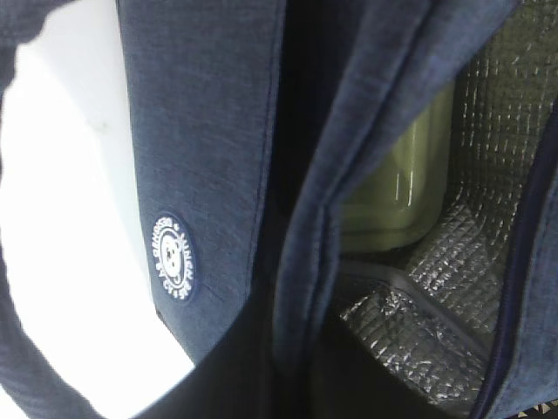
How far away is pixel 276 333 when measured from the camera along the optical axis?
0.088 meters

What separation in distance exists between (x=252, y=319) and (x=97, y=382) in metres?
0.206

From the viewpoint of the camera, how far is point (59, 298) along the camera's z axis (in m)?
0.232

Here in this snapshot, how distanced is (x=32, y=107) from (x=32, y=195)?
0.043m

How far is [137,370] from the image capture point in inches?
10.25

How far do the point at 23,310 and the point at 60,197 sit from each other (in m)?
0.064

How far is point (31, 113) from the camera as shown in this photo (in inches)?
7.99

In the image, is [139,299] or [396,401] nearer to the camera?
[396,401]

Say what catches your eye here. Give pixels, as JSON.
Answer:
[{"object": "round navy-and-white badge", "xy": [172, 255]}, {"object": "lunch box", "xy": [401, 192]}]

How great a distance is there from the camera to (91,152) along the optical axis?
0.714 feet

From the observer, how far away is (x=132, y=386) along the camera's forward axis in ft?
0.859

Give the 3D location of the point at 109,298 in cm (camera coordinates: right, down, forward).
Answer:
(-9.5, 5.7, 24.2)

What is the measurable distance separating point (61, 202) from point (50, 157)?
23mm

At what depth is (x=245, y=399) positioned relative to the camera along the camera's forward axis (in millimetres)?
65

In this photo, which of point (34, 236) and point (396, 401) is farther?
point (34, 236)

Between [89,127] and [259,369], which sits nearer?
[259,369]

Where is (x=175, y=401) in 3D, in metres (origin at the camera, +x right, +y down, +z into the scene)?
(-0.015, 0.031, 0.065)

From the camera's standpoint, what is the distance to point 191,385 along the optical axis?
6.9 cm
